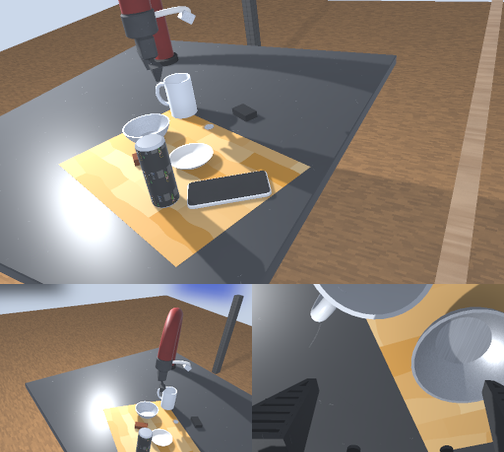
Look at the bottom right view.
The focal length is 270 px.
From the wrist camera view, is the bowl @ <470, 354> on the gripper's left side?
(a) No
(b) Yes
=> (a)
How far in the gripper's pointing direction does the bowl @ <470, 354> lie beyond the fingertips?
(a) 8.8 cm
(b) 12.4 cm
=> (b)
